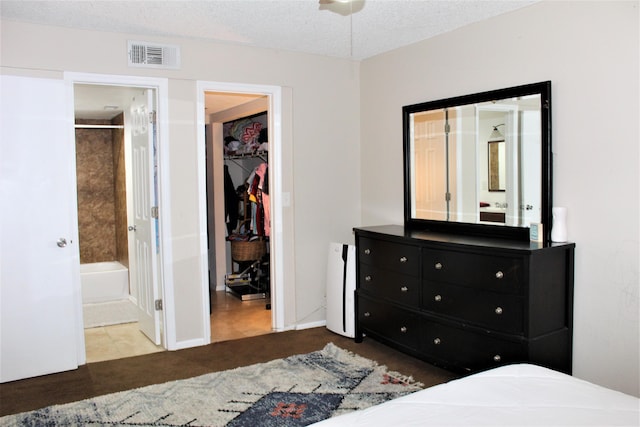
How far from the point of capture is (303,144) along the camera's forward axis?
4719 millimetres

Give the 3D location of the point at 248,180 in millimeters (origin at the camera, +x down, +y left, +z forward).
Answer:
(-372, 806, 6090)

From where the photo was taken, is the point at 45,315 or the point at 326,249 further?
the point at 326,249

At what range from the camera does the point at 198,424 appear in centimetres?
294

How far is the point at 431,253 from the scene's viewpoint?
11.8 feet

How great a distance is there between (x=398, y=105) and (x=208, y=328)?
243cm

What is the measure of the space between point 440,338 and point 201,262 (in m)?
1.95

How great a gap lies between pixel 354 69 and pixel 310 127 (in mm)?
723

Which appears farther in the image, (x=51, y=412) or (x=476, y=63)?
(x=476, y=63)

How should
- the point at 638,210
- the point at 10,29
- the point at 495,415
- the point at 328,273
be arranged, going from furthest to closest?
the point at 328,273
the point at 10,29
the point at 638,210
the point at 495,415

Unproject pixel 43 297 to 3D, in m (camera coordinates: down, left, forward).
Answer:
(0.58, 1.90, 3.71)

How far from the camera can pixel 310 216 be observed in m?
4.79

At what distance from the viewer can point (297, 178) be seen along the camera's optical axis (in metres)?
4.70

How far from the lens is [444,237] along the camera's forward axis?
12.2 ft

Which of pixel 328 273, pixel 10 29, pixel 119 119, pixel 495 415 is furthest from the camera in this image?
pixel 119 119

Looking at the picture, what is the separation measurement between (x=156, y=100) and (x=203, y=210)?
915 millimetres

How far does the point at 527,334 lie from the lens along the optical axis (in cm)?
302

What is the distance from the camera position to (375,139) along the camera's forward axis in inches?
191

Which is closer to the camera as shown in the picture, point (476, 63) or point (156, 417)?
point (156, 417)

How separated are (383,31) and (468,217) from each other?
4.90ft

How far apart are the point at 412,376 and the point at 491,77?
2.09 m

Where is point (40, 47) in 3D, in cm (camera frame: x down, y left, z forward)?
(-113, 190, 367)

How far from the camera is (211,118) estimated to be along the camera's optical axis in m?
6.95
